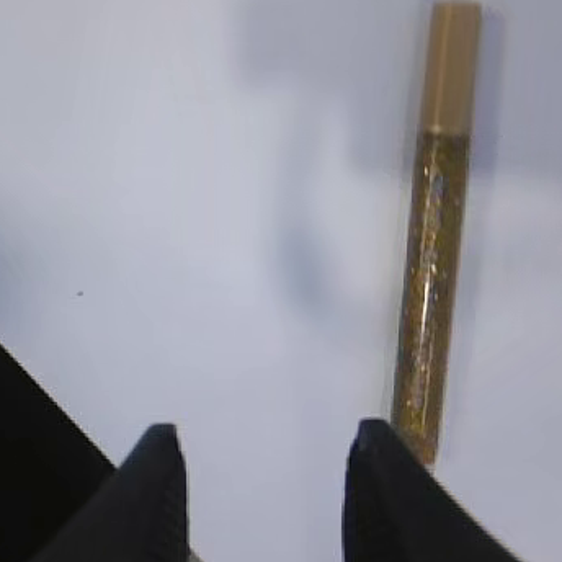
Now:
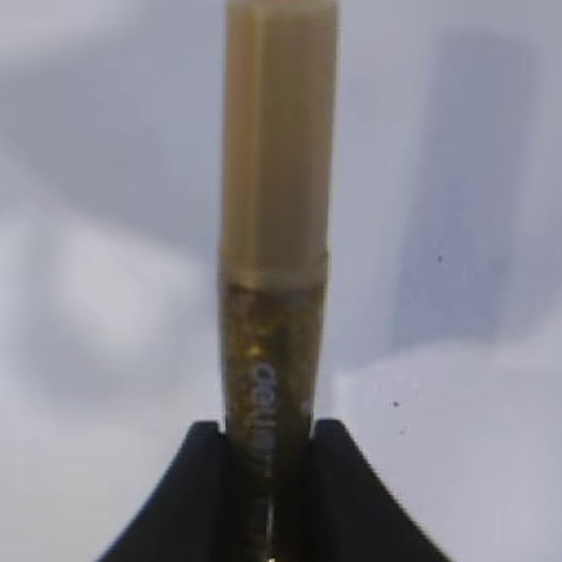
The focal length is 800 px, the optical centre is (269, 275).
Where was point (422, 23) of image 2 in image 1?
[535, 11]
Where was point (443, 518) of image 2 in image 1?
[533, 349]
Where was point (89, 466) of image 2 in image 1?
[300, 296]
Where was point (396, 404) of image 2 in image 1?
[505, 261]
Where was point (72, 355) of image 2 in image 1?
[301, 216]
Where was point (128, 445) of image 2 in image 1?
[327, 282]
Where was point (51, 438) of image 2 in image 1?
[279, 275]
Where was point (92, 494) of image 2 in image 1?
[299, 317]
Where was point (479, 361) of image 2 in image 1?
out of view
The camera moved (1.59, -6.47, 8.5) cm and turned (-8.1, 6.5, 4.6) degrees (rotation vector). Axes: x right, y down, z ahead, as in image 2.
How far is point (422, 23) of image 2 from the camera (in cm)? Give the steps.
Same point in image 1: (535, 11)
Lens distortion: small
With the camera's turn undone = (535, 11) rotated by (8.1, -6.5, -4.6) degrees = (423, -129)
Disparity in y = -129 − 23 = -152 px
Pixels from centre = -129 − 275 = -404 px
Depth = (focal length × move down − pixels from centre × move ahead) ÷ disparity = (800 × (-6.47) − (-404) × 8.5) ÷ (-152) = (-5176 − (-3434)) ÷ (-152) = -1742 ÷ (-152) = 11.5 cm
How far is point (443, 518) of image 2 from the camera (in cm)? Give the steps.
Same point in image 1: (533, 349)
Lens distortion: small
With the camera's turn undone = (533, 349) rotated by (8.1, -6.5, -4.6) degrees = (436, 218)
Disparity in y = 218 − 518 = -300 px
Pixels from centre = 218 − 275 = -57 px
Depth = (focal length × move down − pixels from centre × move ahead) ÷ disparity = (800 × (-6.47) − (-57) × 8.5) ÷ (-300) = (-5176 − (-484.5)) ÷ (-300) = -4691.5 ÷ (-300) = 15.6 cm
